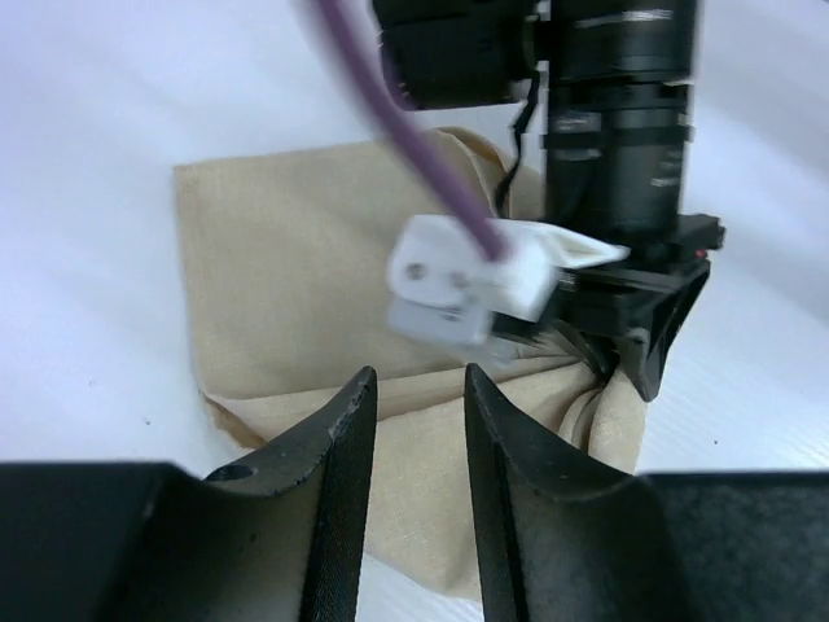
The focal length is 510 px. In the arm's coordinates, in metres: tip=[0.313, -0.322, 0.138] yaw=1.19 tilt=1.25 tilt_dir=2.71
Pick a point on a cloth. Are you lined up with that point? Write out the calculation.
Cloth: pixel (289, 233)
Where the gripper would land if lowered vertically: (388, 435)
Gap right in the picture: about -0.060 m
Gap up in the picture: about 0.114 m
Picture right, in the arm's axes = (cos(yaw), sin(yaw)) = (cos(1.19), sin(1.19)) = (0.372, 0.928)
Picture up, in the arm's axes = (-sin(yaw), cos(yaw)) = (-0.928, 0.372)
Move = gap right * picture right + gap up * picture up = -0.060 * (0.372, 0.928) + 0.114 * (-0.928, 0.372) = (-0.128, -0.013) m
Target = tip + move = (0.313, -0.322) + (-0.128, -0.013) = (0.185, -0.335) m
Length of the move = sqrt((-0.128)^2 + (-0.013)^2) = 0.129 m
Lined up (within 0.02 m)? 0.129 >= 0.02, so no
